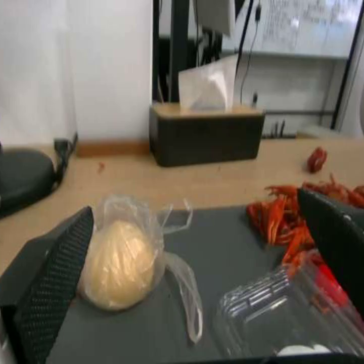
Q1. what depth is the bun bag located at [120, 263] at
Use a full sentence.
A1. The bun bag located at [120, 263] lies at roughly 0.226 m from the camera.

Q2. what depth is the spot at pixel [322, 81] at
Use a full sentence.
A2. The spot at pixel [322, 81] lies at roughly 2.920 m from the camera.

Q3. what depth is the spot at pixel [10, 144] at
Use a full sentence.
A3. The spot at pixel [10, 144] lies at roughly 0.512 m from the camera.

